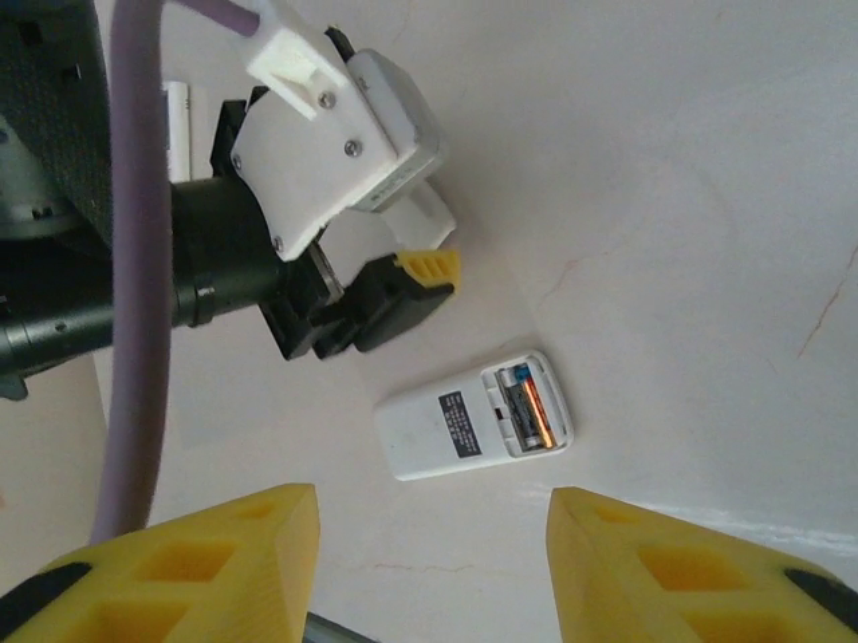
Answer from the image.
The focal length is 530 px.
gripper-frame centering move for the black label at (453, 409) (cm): right by 1.2; down by 10.7
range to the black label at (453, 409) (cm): 29.9
